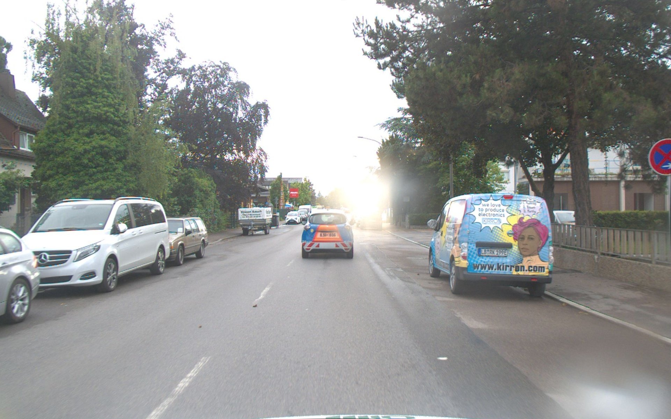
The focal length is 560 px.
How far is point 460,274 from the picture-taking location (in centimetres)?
1036

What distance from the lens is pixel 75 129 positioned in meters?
21.0

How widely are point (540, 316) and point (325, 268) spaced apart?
7.25 metres

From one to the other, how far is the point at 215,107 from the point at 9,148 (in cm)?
1699

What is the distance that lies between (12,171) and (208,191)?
1166 cm

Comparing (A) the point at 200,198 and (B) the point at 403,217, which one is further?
(B) the point at 403,217

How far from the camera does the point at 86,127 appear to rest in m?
21.1

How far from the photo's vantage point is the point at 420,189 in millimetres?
48831

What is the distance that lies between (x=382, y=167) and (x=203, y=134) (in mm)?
15952

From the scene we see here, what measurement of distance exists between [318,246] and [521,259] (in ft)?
27.9

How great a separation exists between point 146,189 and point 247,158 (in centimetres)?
2336

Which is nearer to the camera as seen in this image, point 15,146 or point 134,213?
point 134,213

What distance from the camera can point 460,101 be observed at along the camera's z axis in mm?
13127

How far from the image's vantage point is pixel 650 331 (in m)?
7.32

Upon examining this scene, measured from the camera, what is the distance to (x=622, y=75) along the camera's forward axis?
47.2 feet

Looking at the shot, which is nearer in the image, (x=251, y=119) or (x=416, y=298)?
(x=416, y=298)

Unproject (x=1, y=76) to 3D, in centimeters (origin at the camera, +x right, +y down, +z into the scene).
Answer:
(-2523, -919, 4196)

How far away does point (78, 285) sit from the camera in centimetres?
1084

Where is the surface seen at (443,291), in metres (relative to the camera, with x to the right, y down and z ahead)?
(1.96, 1.54, 10.77)

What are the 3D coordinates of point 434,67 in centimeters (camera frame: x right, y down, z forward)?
(208, -293, 1256)

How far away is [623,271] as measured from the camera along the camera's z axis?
11957mm

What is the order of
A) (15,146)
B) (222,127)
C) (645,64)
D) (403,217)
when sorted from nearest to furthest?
(645,64) < (15,146) < (222,127) < (403,217)

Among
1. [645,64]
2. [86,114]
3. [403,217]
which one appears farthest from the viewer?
[403,217]
